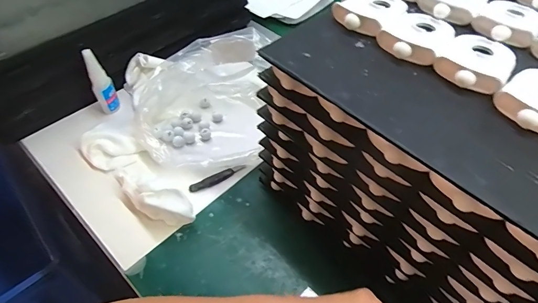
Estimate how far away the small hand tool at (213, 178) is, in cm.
50.6
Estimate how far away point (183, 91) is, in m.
0.489
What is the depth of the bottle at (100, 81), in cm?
54.2
